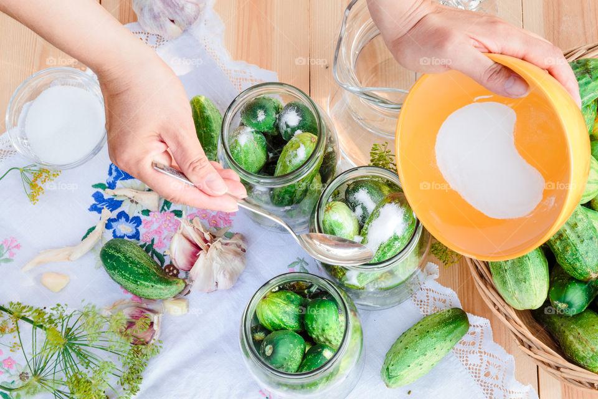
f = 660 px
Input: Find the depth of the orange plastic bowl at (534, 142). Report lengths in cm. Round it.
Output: Roughly 48 cm.
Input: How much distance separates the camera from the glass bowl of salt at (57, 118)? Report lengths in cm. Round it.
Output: Roughly 63 cm.
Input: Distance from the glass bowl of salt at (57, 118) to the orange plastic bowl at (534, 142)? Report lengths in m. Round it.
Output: Roughly 0.43 m.
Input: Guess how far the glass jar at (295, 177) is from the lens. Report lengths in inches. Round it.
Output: Roughly 20 in.
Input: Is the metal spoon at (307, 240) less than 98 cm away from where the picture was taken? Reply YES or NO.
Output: YES.
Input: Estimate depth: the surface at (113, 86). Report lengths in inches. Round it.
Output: Roughly 20 in.
